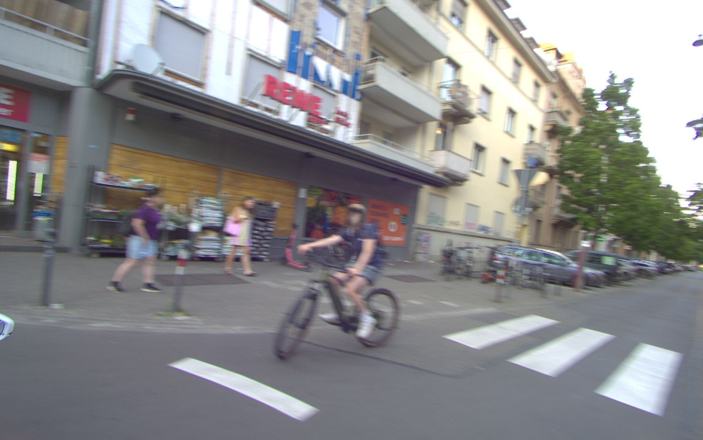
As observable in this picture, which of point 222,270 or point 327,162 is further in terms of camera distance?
point 327,162

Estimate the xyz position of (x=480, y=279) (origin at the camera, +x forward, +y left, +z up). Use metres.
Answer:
(13.40, -4.71, -1.77)

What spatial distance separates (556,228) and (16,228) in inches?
1435

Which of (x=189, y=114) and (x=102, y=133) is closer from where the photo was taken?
(x=102, y=133)

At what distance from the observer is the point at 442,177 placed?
47.8 ft

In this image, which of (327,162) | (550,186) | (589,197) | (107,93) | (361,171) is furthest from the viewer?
(550,186)

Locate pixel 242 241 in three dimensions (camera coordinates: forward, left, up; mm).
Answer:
(7904, 2410, -238)

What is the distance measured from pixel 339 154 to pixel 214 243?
4.40 meters

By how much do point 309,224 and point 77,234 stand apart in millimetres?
6469

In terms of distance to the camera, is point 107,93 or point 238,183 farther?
point 238,183

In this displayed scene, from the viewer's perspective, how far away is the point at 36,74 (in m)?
7.44

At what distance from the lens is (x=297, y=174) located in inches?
469

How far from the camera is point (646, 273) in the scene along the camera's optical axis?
34.1 m

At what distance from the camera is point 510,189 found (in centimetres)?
2492

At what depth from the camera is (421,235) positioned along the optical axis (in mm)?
17109

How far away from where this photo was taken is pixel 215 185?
10.0m

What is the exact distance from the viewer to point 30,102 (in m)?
7.95

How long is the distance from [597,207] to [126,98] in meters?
24.3

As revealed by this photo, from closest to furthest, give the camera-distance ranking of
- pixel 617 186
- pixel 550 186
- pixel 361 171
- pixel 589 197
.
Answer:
1. pixel 361 171
2. pixel 589 197
3. pixel 617 186
4. pixel 550 186

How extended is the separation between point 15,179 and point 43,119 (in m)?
3.21

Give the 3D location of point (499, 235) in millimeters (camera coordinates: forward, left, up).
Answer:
(24327, -9842, -379)

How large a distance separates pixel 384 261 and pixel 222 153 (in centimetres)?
737

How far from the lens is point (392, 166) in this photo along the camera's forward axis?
12701mm
